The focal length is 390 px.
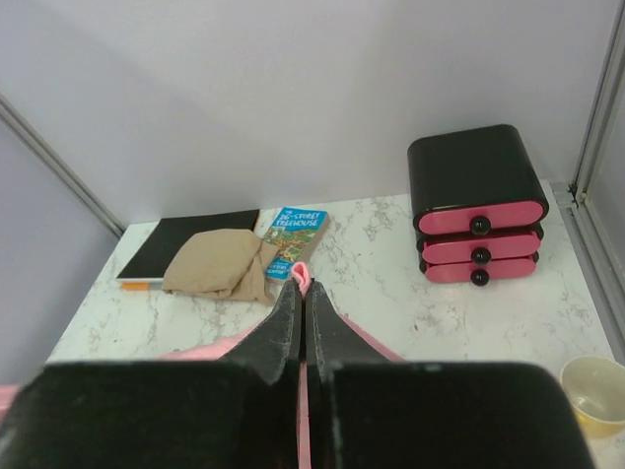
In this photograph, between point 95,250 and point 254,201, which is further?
point 95,250

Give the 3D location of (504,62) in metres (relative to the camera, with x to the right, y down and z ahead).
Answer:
(0.320, -0.287, 0.640)

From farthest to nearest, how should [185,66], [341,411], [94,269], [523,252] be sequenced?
[94,269], [185,66], [523,252], [341,411]

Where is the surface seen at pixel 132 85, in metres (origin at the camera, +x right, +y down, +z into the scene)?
(-0.367, -0.304, 0.778)

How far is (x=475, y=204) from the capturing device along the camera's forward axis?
0.578 metres

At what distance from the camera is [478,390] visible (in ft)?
0.107

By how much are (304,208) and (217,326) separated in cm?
35.0

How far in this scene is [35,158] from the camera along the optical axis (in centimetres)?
93.6

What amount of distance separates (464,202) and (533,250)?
14.5cm

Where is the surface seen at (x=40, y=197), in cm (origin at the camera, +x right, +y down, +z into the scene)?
(-67.4, -9.2, 94.2)

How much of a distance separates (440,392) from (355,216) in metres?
0.867

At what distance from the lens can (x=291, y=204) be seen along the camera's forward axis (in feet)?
3.206

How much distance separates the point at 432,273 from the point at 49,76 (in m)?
0.864

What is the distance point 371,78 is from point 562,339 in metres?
0.534

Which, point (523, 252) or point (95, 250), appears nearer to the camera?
point (523, 252)

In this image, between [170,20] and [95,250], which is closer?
[170,20]

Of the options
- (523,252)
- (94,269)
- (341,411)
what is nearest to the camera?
(341,411)

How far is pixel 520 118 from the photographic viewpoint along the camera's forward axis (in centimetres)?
71.1

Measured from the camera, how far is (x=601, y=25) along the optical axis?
580 mm

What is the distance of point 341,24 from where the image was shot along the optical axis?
63.1cm

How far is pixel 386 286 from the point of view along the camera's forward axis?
2.437 feet

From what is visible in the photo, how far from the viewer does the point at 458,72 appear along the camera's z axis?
66.4cm

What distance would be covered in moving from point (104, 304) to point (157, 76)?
0.560m
